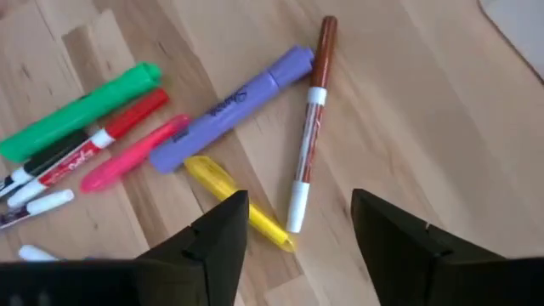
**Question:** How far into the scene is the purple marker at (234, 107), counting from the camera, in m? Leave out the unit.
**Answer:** 0.170

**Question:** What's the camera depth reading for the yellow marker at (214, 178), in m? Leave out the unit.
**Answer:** 0.177

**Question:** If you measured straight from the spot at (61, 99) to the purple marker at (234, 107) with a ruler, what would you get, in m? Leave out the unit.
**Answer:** 0.139

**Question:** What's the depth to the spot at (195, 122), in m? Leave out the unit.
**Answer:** 0.174

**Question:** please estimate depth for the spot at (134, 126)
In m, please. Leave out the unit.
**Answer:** 0.194

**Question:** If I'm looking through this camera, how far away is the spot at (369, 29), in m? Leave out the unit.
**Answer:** 0.179

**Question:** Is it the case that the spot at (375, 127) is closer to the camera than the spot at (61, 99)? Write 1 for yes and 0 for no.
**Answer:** 1

